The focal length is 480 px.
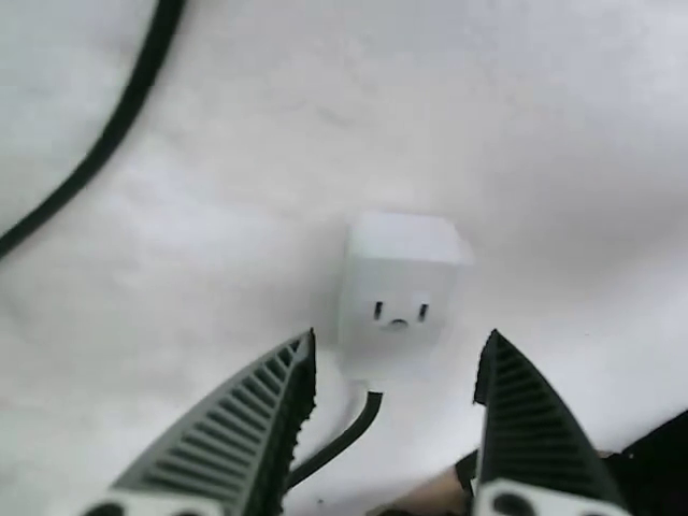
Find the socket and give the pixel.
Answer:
(400, 274)

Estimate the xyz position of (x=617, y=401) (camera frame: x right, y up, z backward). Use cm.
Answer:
(10.1, -5.3, -18.0)

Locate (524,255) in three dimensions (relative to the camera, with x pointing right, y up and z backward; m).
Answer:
(0.053, 0.001, -0.145)

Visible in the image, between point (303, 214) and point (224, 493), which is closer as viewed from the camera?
point (224, 493)

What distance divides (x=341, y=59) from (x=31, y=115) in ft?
0.248

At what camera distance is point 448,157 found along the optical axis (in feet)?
0.418

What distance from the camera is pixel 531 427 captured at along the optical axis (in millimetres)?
91

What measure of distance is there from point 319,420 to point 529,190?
0.108 m

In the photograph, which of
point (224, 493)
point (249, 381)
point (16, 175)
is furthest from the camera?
point (16, 175)

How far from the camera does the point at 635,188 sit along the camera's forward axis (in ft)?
0.442

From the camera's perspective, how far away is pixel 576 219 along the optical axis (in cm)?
13.9

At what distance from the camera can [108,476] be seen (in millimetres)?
191

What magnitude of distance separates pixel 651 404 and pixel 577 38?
0.140 metres

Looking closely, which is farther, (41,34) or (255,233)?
(255,233)

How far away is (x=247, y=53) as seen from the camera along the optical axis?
0.112 metres

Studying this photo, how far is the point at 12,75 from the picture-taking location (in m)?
0.112

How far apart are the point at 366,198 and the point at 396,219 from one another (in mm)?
10

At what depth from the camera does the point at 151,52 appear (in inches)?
4.33
